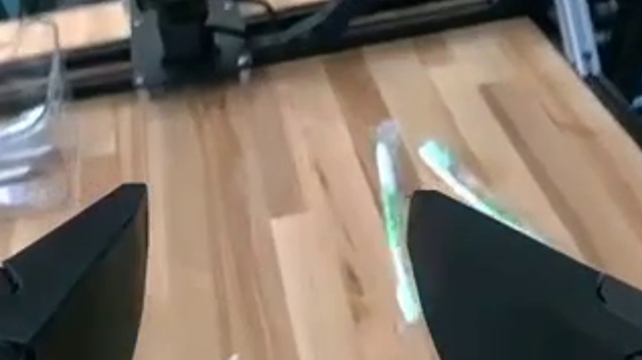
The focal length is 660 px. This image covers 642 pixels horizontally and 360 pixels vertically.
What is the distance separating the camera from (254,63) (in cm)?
68.5

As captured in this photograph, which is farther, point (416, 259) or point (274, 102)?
point (274, 102)

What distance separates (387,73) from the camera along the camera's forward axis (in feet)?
2.20

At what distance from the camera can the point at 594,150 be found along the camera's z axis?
0.59 metres

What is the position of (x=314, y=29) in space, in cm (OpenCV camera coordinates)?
(-0.7, -15.6, 67.4)

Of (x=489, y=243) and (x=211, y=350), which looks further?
(x=211, y=350)

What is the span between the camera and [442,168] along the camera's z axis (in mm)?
574

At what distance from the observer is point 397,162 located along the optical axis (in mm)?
587

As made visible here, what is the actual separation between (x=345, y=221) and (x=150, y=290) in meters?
0.17

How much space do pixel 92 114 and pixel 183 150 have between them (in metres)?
0.12

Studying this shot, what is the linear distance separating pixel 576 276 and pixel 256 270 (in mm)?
452

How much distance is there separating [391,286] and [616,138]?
247 mm

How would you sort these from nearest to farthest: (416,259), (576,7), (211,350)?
(416,259) < (211,350) < (576,7)

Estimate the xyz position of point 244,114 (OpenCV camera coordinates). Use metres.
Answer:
(-0.077, -0.065, 0.642)

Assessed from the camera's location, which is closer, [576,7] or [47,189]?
[47,189]

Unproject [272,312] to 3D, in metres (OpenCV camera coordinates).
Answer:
(-0.037, 0.097, 0.494)

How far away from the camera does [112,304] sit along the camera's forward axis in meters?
0.08

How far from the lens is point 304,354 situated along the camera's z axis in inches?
18.57

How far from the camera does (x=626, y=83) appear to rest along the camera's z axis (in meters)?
0.81

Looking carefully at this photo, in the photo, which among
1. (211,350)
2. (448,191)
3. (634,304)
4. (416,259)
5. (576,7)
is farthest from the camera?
(576,7)

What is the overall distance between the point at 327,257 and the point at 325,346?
0.245 feet

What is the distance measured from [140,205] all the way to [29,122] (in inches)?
22.30

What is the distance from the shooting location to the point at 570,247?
52.5cm
